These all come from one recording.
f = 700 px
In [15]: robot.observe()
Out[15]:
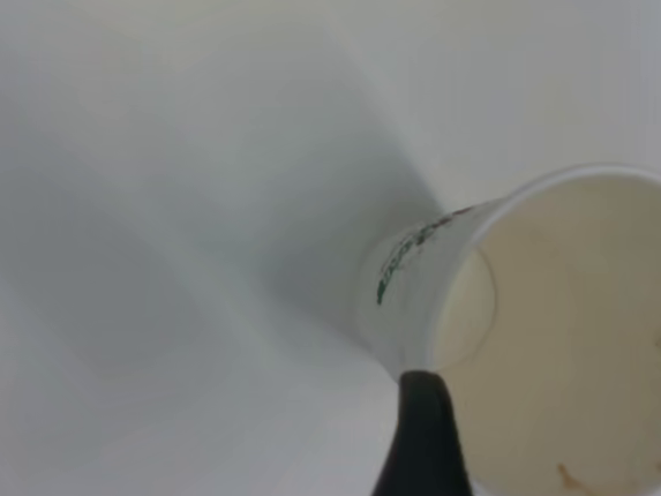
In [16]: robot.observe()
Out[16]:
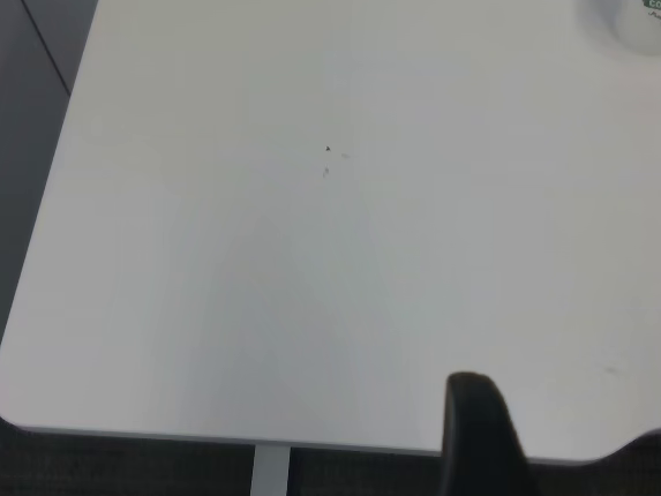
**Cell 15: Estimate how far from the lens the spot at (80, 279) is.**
10.1 in.

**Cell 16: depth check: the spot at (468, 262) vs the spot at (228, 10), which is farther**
The spot at (228, 10).

